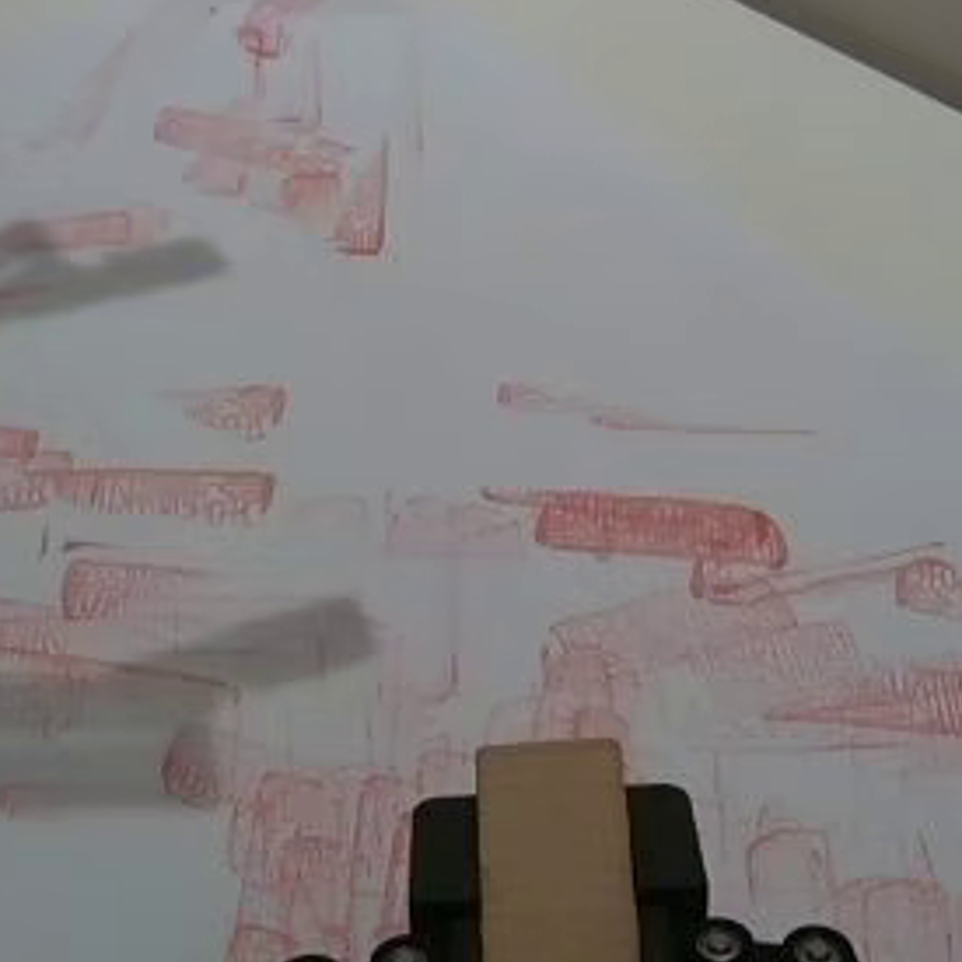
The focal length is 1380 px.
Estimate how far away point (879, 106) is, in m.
0.32
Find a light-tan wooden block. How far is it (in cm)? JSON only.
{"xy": [554, 921], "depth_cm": 14.7}
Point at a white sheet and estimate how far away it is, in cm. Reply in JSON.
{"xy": [64, 351], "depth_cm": 24.3}
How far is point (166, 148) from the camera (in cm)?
28.0
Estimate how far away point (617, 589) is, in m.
0.22
